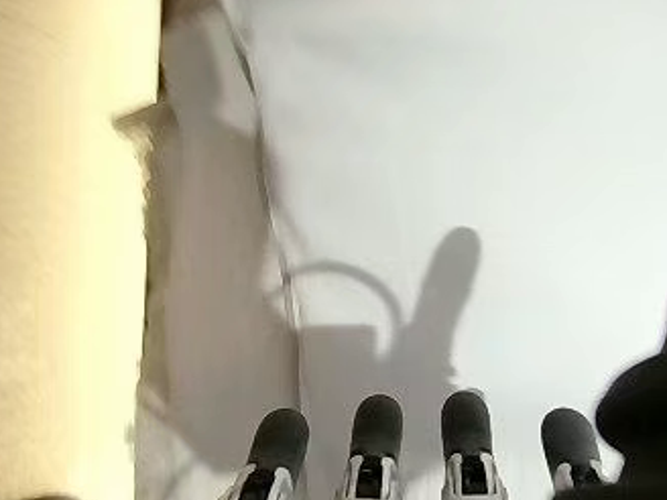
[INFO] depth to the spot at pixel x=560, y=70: 24.5 cm.
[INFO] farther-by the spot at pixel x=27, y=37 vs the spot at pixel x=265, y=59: 39.7 cm.
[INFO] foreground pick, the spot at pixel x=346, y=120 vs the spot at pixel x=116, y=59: The spot at pixel x=346, y=120.
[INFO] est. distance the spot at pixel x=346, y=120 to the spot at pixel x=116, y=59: 50.5 cm.
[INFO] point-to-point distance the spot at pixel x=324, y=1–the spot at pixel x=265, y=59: 3.5 cm.
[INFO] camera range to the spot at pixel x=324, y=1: 26.6 cm.
